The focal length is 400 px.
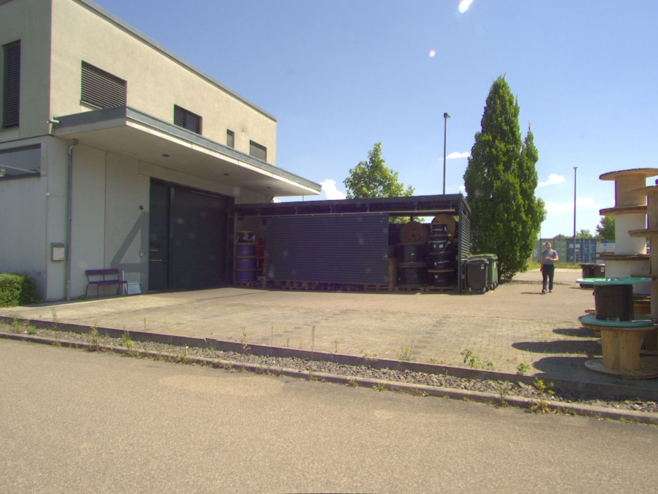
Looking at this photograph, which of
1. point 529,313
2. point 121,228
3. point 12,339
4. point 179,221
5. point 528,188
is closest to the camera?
point 12,339

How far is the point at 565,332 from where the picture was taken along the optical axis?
7.60 metres

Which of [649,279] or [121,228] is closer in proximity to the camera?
[649,279]

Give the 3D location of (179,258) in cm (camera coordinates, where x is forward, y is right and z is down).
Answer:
(1696, -632, 46)

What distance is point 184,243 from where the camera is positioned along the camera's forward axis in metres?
17.2

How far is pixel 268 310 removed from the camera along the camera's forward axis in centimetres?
1044

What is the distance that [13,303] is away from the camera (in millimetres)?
10917

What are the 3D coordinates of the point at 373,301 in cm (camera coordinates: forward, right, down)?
(1248, 137, 164)

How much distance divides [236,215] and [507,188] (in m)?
12.7

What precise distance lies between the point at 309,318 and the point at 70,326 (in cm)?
486

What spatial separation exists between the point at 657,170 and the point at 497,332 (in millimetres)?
3484

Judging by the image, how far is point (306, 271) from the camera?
17.4 meters

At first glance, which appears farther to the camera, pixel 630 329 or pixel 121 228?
pixel 121 228

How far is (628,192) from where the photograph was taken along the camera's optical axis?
6.15m

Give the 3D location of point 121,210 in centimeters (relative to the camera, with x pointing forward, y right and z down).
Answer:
(1400, -719, -123)

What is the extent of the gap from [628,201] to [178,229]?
15.3m

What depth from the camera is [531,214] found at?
18318 mm

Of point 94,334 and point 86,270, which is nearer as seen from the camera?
point 94,334

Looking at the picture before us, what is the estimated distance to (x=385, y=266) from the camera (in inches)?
629

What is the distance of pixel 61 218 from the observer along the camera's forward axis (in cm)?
1214

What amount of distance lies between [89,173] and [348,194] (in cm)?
1679

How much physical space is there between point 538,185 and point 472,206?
294 centimetres

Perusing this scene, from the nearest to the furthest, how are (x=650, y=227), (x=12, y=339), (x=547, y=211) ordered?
1. (x=650, y=227)
2. (x=12, y=339)
3. (x=547, y=211)
